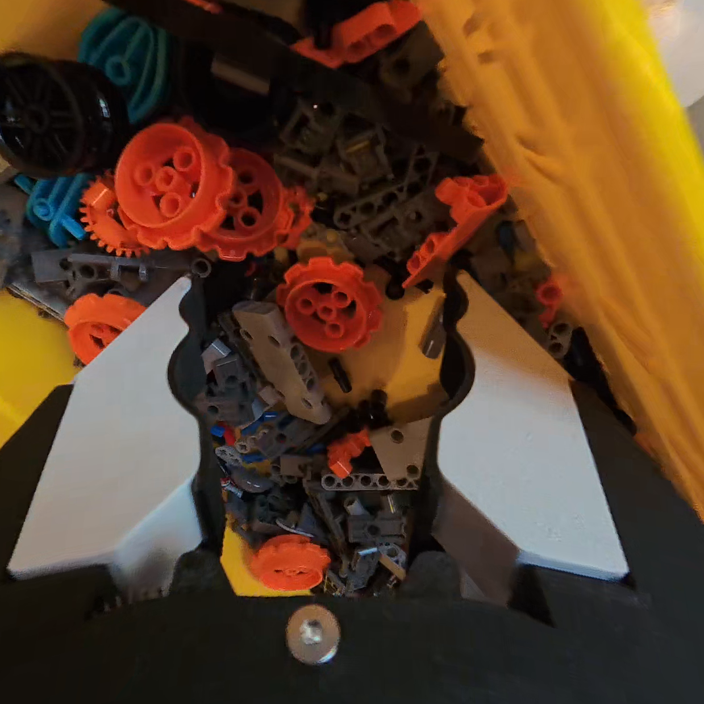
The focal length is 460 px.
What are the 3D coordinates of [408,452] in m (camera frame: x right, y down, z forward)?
(0.022, 0.039, 0.194)

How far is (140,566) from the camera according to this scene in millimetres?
67

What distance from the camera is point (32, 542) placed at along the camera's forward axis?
6.3cm

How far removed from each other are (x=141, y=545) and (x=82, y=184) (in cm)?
12.3

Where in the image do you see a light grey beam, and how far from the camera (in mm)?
(283, 359), 172 mm

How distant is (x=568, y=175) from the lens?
0.082 m

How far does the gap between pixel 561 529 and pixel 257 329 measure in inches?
4.90

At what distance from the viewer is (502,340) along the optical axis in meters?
0.103

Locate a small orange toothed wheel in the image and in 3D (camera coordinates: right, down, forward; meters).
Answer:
(328,306), at (-0.009, -0.017, 0.161)

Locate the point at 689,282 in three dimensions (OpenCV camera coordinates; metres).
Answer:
(0.045, -0.010, 0.064)

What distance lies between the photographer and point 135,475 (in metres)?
0.072

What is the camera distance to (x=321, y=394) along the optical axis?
185 millimetres

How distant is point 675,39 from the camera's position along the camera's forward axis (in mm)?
123

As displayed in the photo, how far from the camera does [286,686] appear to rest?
0.049 meters

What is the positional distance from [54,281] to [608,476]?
179mm

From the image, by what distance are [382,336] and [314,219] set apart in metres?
0.056

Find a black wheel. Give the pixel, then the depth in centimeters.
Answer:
(48, 115), 10.9 centimeters
